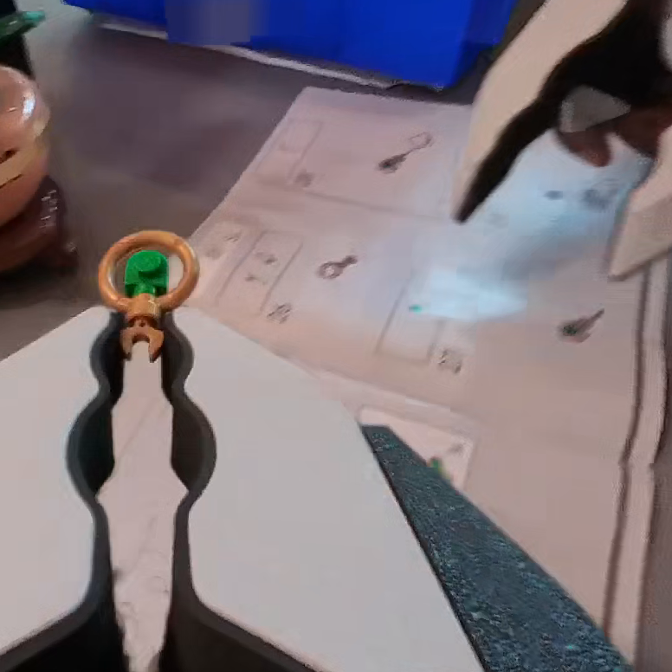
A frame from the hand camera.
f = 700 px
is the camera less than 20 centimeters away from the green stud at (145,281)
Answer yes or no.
Yes.

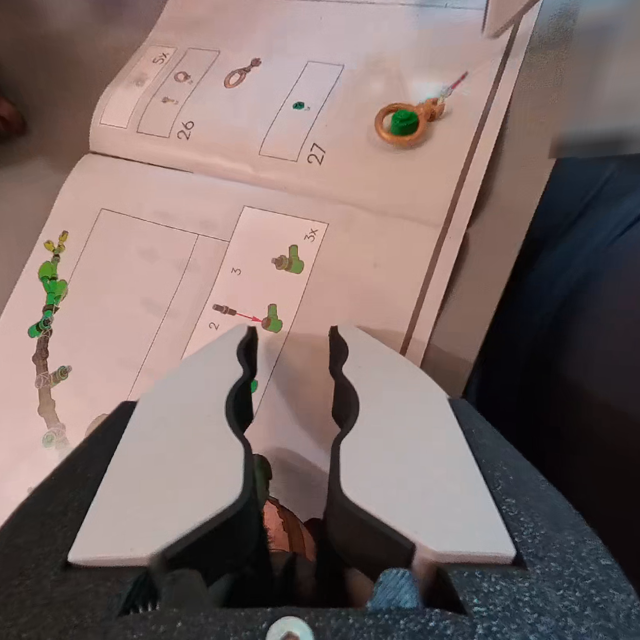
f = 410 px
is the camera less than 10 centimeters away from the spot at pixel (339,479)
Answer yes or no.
Yes.

